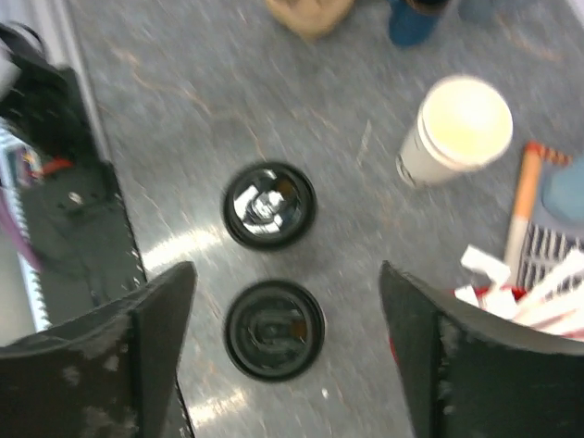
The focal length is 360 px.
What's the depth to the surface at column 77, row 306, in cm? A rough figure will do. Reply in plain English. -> The surface at column 77, row 306 has a depth from the camera of 41 cm.
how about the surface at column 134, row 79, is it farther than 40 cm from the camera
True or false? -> true
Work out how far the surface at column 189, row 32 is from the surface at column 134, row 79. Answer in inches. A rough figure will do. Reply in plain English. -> The vector from the surface at column 189, row 32 to the surface at column 134, row 79 has a length of 4 in.
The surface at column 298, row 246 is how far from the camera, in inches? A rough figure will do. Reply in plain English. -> Along the camera's viewing axis, the surface at column 298, row 246 is 18 in out.
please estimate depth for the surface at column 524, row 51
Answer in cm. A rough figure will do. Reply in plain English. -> Looking through the camera, the surface at column 524, row 51 is about 52 cm away.
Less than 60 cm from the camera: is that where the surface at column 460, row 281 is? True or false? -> true
